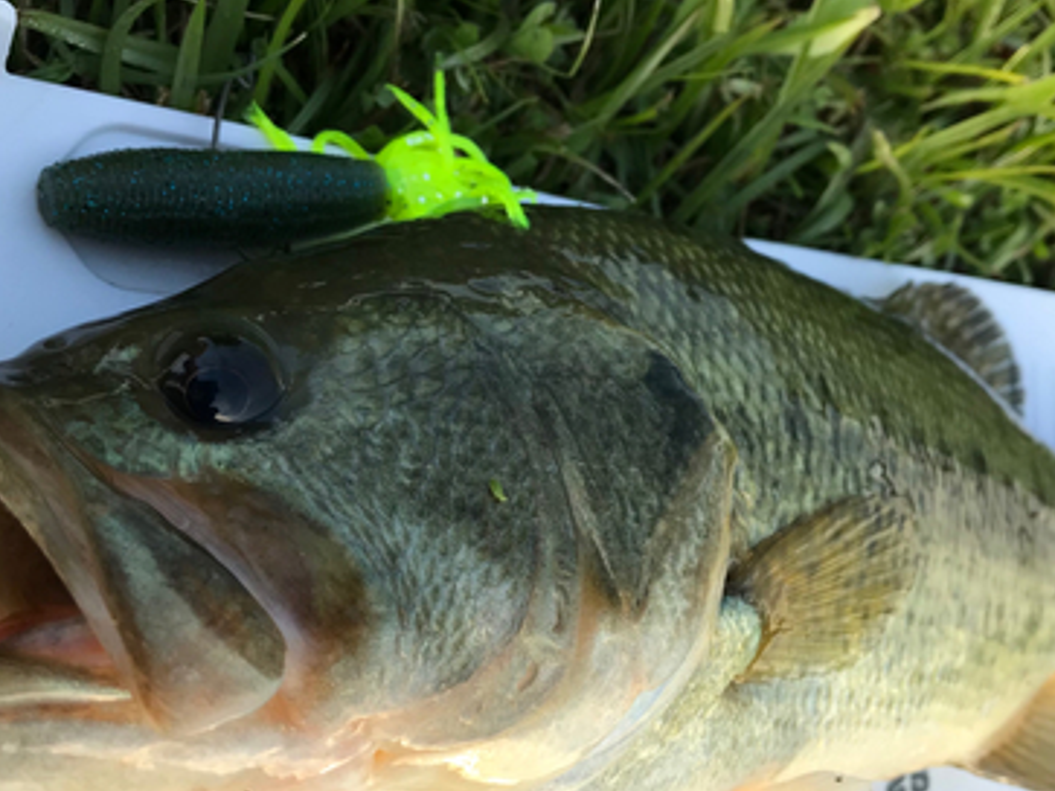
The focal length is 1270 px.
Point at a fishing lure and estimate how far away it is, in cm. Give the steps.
Pixel: (277, 184)
Edge pixels: (39, 202), (527, 190)
Span in the image = √((527 − 39)² + (202 − 190)²) = 488 px
Actual span ≈ 9.0 cm
Depth = focal length × actual span ÷ span in the image = 1270 × 9.0 ÷ 488 = 23.4 cm
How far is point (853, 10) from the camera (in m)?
0.325
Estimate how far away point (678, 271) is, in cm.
23.9
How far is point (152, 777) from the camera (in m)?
0.177
